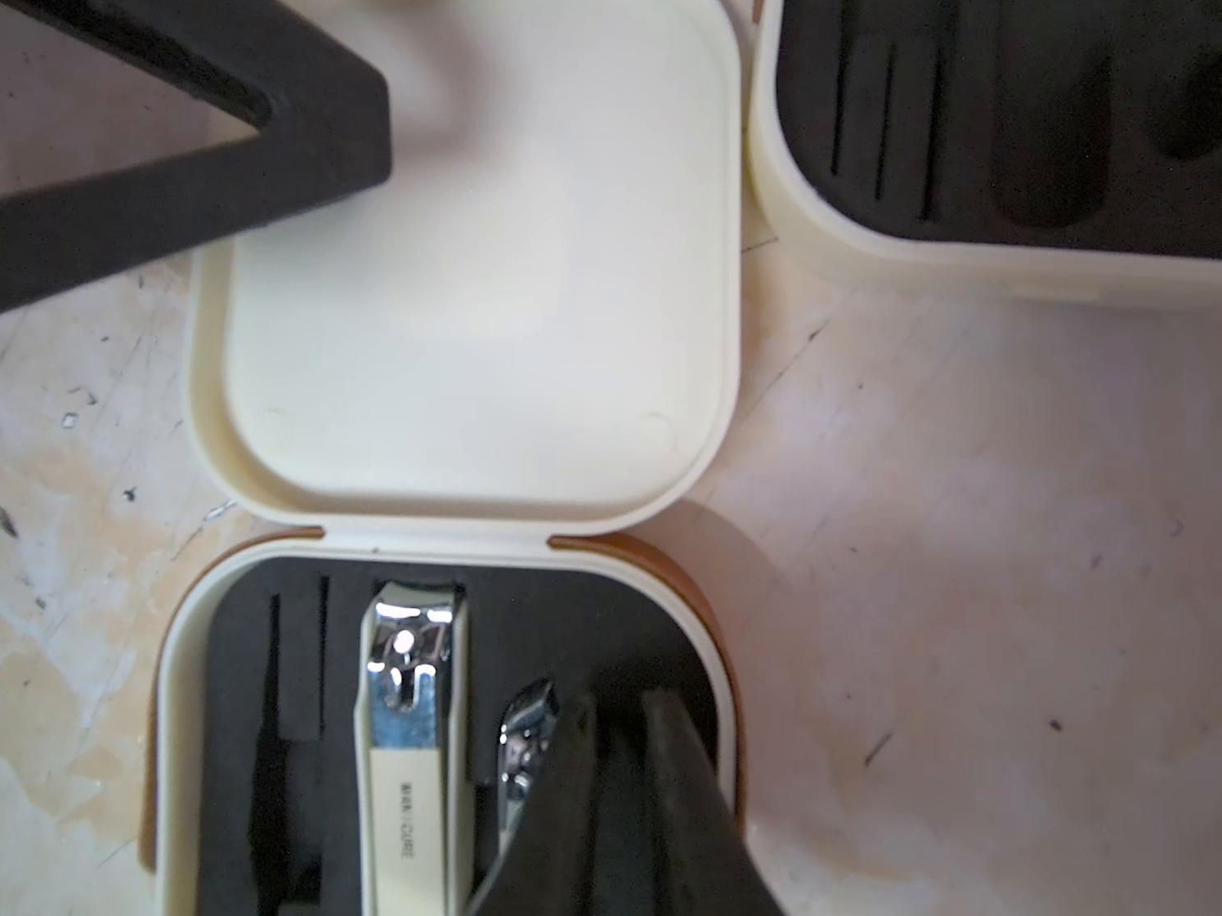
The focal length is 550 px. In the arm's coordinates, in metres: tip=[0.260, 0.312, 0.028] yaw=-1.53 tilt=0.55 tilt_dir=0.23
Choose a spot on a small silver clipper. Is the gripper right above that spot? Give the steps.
Small silver clipper: pixel (525, 740)
Going straight down, the gripper lands at: (615, 739)
Offset right in the image ≈ -0.016 m
Offset up in the image ≈ 0.000 m
Image right, in the arm's axes = (cos(yaw), sin(yaw)) = (cos(-1.53), sin(-1.53)) = (0.041, -0.999)
Image up, in the arm's axes = (-sin(yaw), cos(yaw)) = (0.999, 0.041)
Move = offset right × image right + offset up × image up = -0.016 × (0.041, -0.999) + 0.000 × (0.999, 0.041) = (-0.001, 0.016) m
Goal = tip + move = (0.260, 0.312) + (-0.001, 0.016) = (0.259, 0.328) m
Length of the move = √((-0.001)² + 0.016²) = 0.016 m
Lined up (within 0.02 m)? 0.016 < 0.02, so yes
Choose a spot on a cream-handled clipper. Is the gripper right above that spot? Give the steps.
Cream-handled clipper: pixel (412, 757)
Going straight down, the gripper lands at: (615, 739)
Offset right in the image ≈ -0.036 m
Offset up in the image ≈ -0.004 m
Image right, in the arm's axes = (cos(yaw), sin(yaw)) = (cos(-1.53), sin(-1.53)) = (0.041, -0.999)
Image up, in the arm's axes = (-sin(yaw), cos(yaw)) = (0.999, 0.041)
Move = offset right × image right + offset up × image up = -0.036 × (0.041, -0.999) + (-0.004) × (0.999, 0.041) = (-0.005, 0.036) m
Goal = tip + move = (0.260, 0.312) + (-0.005, 0.036) = (0.255, 0.348) m
Length of the move = √((-0.005)² + 0.036²) = 0.036 m
Lined up (within 0.02 m)? 0.036 ≥ 0.02, so no
